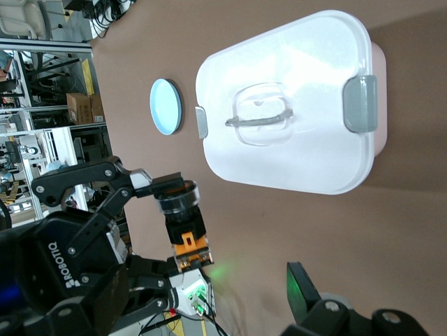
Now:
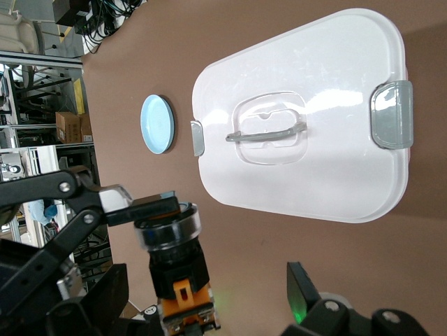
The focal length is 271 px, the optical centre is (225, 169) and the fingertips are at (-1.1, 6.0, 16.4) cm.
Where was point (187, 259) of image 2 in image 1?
[191, 219]
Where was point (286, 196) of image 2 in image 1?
[277, 172]
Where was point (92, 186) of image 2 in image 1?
[124, 171]
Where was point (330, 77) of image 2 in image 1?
[311, 70]
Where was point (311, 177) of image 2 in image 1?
[297, 156]
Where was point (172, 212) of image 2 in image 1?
[179, 188]
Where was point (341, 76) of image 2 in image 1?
[319, 70]
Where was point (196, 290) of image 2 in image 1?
[197, 238]
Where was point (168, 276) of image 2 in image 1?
[178, 230]
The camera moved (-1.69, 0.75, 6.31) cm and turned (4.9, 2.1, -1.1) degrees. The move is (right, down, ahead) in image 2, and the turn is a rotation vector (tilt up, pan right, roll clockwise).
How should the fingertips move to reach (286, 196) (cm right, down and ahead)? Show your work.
Match in image 1: (277, 172)
Lens distortion: small
Corrected for the turn = (277, 172) rotated by (-4.9, -2.1, 1.1) degrees = (267, 196)
Disparity in x = 267 − 286 = -19 px
Pixels from centre = 267 − 225 = 42 px
Depth = (focal length × move right − pixels from centre × move ahead) / disparity = (271 × (-1.69) − 42 × 6.31) / (-19) = (-457.99 − 265.02) / (-19) = -723.01 / (-19) = 38.1 cm
Right of the camera = (x − centre x) × depth / focal length = (286 − 225) × 38.1 / 271 = 8.6 cm
Down from the camera = (y − centre y) × depth / focal length = (196 − 169) × 38.1 / 271 = 3.8 cm
Offset = (right, down, depth) − fingertips = (8.6, 3.8, 38.1) − (-1.1, 6.0, 16.4) = (9.7, -2.2, 21.7) cm
Is that point where the fingertips would close? no
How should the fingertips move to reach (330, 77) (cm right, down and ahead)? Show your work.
Match in image 1: (311, 70)
Lens distortion: small
Corrected for the turn = (311, 70) rotated by (-4.9, -2.1, 1.1) degrees = (300, 98)
Disparity in x = 300 − 330 = -30 px
Pixels from centre = 300 − 225 = 75 px
Depth = (focal length × move right − pixels from centre × move ahead) / disparity = (271 × (-1.69) − 75 × 6.31) / (-30) = (-457.99 − 473.25) / (-30) = -931.24 / (-30) = 31.0 cm
Right of the camera ≈ 12.2 cm
Down from the camera ≈ -10.6 cm
Offset = (right, down, depth) − fingertips = (12.2, -10.6, 31.0) − (-1.1, 6.0, 16.4) = (13.3, -16.6, 14.6) cm
Is that point where the fingertips would close? no
